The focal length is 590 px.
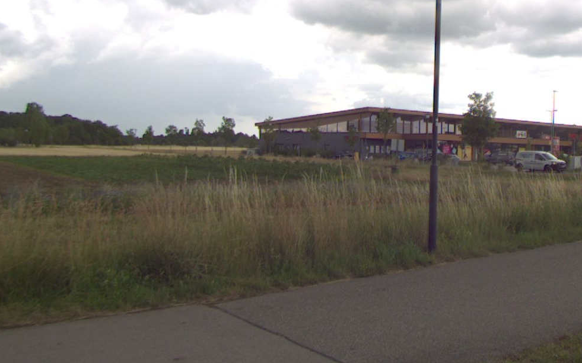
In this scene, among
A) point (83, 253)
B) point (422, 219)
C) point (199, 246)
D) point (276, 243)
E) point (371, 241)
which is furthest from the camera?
point (422, 219)

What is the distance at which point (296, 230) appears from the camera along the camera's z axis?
25.0ft

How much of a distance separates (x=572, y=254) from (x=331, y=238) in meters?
3.58

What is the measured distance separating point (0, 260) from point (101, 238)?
0.99 m

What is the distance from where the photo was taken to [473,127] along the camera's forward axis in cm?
5305

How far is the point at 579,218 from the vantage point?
11014 millimetres

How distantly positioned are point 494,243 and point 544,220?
214 centimetres

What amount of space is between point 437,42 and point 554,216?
15.4 feet

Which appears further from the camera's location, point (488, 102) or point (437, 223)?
point (488, 102)

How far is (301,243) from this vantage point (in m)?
7.80

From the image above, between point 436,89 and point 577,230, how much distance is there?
4.47 m

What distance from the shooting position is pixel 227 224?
7.33 meters

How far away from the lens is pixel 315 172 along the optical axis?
37.5 m

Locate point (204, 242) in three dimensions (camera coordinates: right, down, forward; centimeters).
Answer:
(-96, 67, 696)

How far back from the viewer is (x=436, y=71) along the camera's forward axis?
26.2 ft

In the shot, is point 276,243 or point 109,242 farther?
point 276,243

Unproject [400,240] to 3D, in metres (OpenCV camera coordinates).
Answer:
(1.55, 0.80, 8.17)

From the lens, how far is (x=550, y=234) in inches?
376

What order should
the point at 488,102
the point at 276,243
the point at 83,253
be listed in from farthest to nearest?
the point at 488,102 > the point at 276,243 > the point at 83,253

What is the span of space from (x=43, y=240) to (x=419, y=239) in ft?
15.6

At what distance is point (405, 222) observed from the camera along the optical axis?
846cm

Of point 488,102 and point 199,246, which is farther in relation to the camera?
point 488,102

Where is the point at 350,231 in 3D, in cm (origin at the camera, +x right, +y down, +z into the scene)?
(84, 67, 816)
